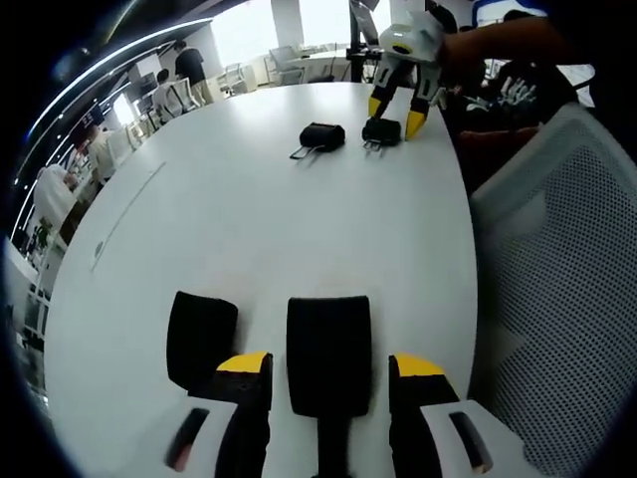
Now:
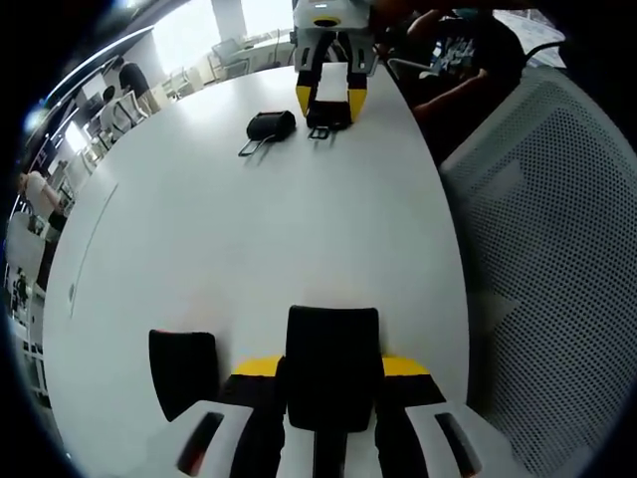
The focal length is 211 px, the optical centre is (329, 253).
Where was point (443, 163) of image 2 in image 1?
[475, 192]
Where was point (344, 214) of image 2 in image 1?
[377, 225]
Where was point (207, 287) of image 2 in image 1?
[240, 267]
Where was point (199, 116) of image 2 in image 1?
[251, 115]
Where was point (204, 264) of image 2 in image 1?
[242, 247]
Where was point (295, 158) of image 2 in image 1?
[339, 169]
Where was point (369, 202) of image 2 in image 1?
[401, 218]
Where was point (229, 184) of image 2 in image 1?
[276, 182]
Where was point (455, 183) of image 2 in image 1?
[482, 212]
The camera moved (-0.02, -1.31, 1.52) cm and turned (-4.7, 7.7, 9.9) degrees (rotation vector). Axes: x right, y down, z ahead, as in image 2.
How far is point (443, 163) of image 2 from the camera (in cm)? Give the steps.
In image 1: (475, 192)
Lens distortion: too large to triangulate
Depth by eye ≈ 19.4 cm
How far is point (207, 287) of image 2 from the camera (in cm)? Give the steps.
In image 1: (240, 267)
Lens distortion: too large to triangulate
Depth by eye ≈ 14.8 cm
